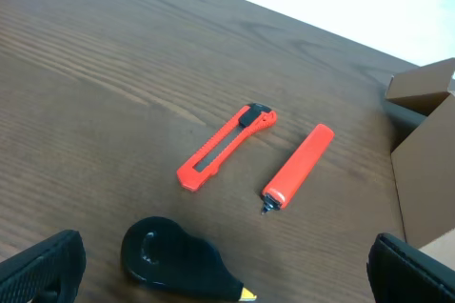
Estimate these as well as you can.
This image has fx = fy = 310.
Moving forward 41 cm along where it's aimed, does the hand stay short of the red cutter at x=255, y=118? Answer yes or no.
no
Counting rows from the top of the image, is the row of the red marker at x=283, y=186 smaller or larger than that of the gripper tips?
smaller
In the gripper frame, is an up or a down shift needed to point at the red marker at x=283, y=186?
down
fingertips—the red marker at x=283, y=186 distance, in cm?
about 16.8 cm
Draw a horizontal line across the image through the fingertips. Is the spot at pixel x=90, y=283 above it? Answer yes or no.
no
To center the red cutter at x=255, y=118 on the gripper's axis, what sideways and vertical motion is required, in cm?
right: 3.2 cm / down: 5.1 cm
